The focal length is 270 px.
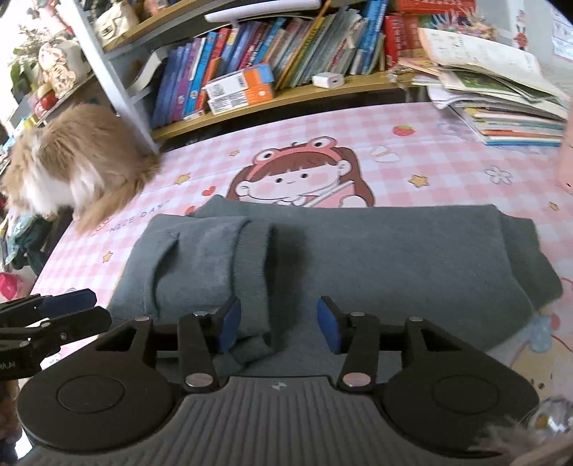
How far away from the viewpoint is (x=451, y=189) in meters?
0.276

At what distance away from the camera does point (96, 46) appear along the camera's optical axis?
1.287 feet

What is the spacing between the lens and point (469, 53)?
30.9 cm

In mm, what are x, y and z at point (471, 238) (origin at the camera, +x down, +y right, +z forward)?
(-1, 167, 187)

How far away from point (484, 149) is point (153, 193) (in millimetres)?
597

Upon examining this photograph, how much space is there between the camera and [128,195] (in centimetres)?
50.9

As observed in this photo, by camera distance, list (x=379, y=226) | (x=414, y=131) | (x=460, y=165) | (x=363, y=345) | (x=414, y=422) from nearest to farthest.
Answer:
(x=414, y=422) < (x=363, y=345) < (x=379, y=226) < (x=460, y=165) < (x=414, y=131)

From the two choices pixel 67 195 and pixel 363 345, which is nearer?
pixel 363 345

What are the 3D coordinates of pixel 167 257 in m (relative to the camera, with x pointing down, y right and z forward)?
(0.018, -0.108, 0.245)

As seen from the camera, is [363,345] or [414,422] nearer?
[414,422]

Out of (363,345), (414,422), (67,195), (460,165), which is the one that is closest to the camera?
(414,422)

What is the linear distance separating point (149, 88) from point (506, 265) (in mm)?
813

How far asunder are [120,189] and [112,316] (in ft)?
1.271

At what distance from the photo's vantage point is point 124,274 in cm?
25.2

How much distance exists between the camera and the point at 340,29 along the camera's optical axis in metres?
0.435

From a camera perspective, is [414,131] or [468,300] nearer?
[468,300]

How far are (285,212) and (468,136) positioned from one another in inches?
13.38

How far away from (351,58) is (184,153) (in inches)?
17.51

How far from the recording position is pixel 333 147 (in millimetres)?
405

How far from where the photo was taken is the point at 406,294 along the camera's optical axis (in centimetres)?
20.1

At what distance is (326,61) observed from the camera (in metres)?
0.494

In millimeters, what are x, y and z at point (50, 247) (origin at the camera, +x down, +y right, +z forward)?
(23, -596, 509)
